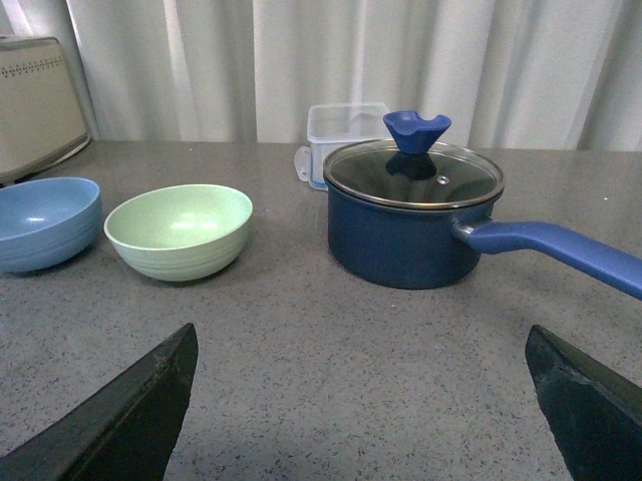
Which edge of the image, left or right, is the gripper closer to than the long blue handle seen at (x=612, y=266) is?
left
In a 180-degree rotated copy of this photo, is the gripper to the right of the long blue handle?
yes
